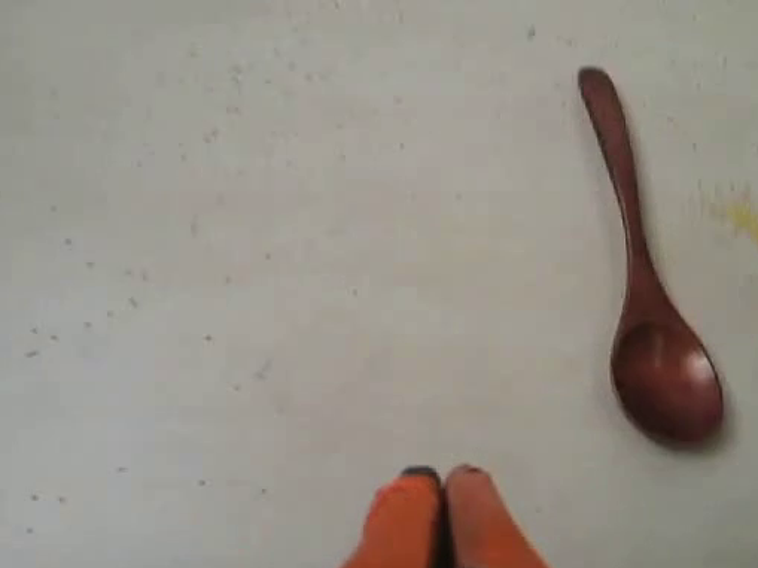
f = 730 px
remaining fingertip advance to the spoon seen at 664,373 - 15 centimetres
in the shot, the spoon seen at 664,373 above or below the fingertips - Above
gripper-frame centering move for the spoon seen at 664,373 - Right by 8 centimetres; down by 4 centimetres
